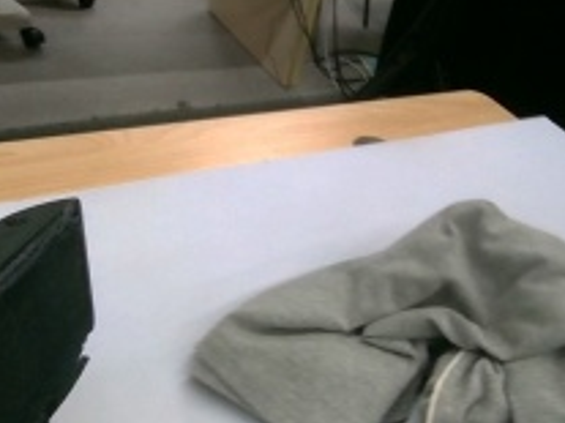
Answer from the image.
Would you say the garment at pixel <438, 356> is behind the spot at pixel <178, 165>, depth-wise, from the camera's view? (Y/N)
N
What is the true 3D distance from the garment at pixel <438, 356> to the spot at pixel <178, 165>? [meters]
They're about 0.277 meters apart.
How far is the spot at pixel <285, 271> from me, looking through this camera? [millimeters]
Estimated at 422 millimeters.
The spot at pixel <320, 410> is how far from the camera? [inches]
It's 12.5 inches away.
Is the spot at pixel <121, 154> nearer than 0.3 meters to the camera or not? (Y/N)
N
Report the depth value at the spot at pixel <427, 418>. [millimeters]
About 303 millimeters from the camera.
